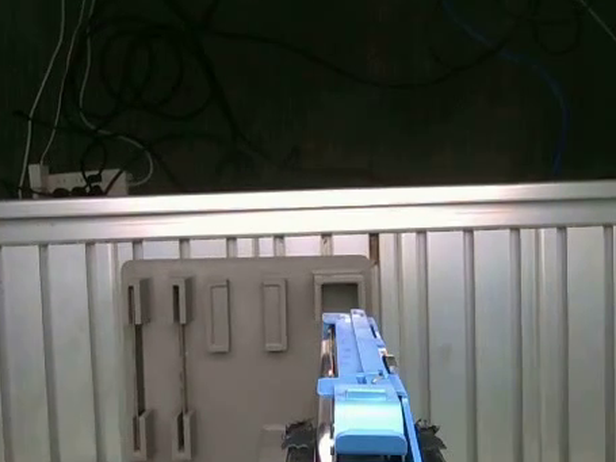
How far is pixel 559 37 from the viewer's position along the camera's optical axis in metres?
1.267

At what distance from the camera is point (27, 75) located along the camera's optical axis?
1.307 m

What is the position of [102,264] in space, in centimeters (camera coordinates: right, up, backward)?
(-17.3, -2.9, -45.3)

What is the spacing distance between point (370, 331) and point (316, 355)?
23.3 cm

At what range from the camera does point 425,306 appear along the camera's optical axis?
17.73 inches

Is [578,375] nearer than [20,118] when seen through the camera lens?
Yes

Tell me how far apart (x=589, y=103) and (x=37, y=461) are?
4.342ft

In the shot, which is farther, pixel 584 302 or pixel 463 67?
pixel 463 67

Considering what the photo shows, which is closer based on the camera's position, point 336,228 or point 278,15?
point 336,228

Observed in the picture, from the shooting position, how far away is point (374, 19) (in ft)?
4.165

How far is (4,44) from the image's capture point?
1.311 meters

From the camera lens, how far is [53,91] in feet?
4.276

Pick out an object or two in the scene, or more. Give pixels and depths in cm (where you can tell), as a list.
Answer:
- disk [359,380]
- grey slotted holder [229,374]: 44.4 cm
- ribbed metal table [567,361]: 44.7 cm

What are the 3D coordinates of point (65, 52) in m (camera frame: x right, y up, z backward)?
(-0.580, 0.428, -1.302)

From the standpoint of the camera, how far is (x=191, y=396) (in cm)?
44.6

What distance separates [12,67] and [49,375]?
43.76 inches

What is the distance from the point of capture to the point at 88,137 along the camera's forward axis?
1298mm

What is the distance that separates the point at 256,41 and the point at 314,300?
1.002 m
